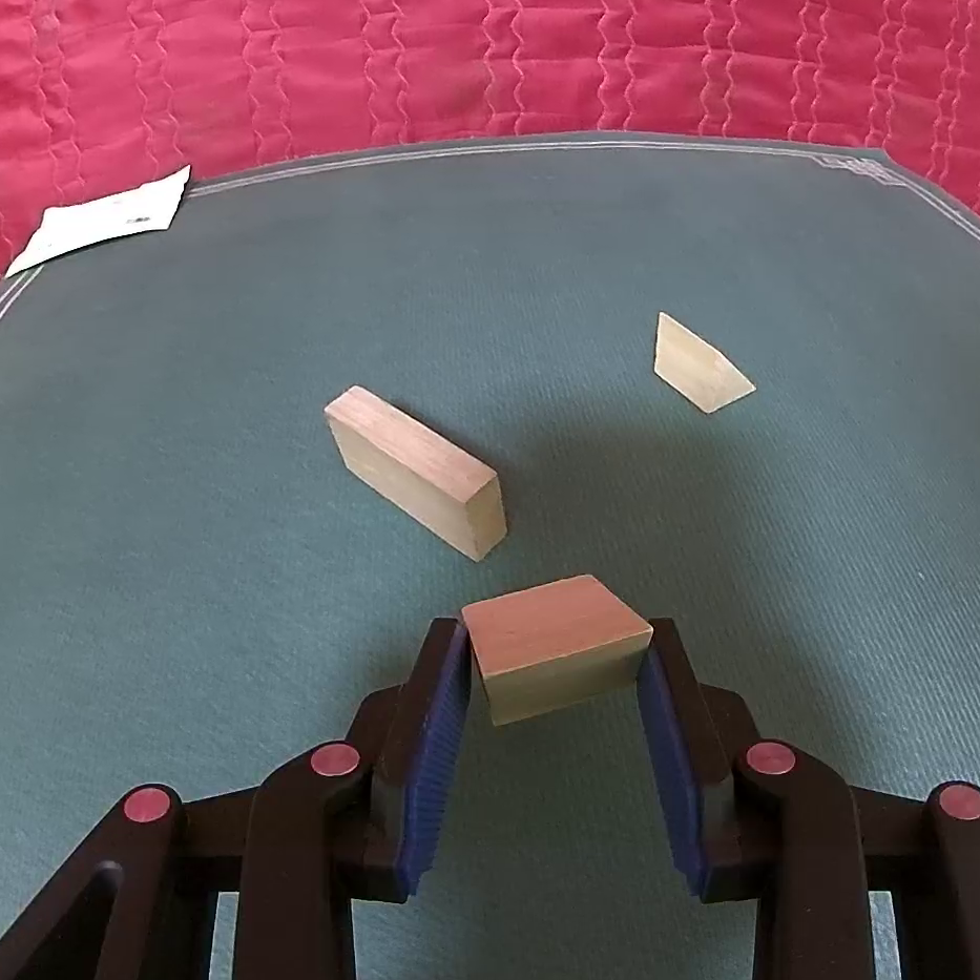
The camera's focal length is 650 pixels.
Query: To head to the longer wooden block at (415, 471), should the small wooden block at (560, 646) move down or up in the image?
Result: up
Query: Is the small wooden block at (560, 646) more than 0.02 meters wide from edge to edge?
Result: yes
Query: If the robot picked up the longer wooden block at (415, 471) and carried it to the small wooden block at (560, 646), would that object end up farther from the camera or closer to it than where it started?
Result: closer
